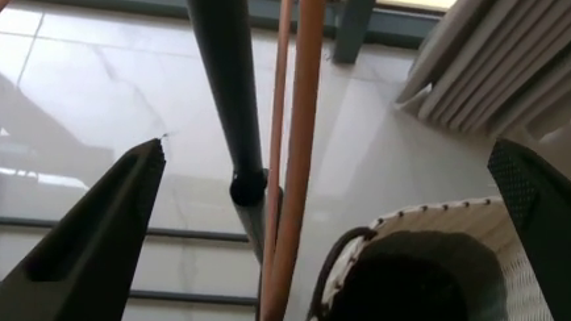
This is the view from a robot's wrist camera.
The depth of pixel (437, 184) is 40.1 in.
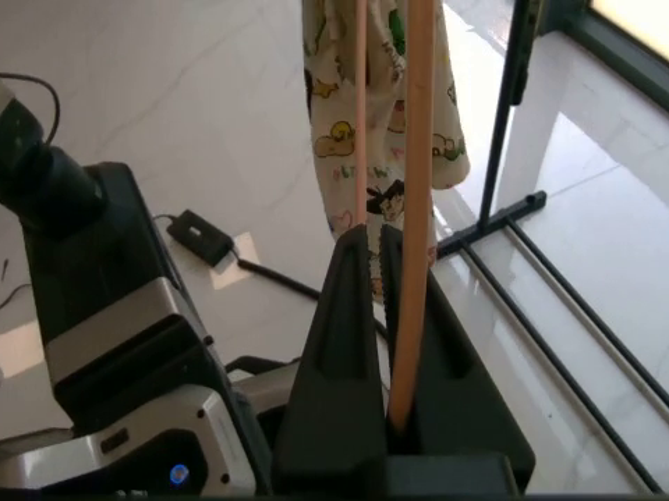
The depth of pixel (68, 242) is 20.1 in.
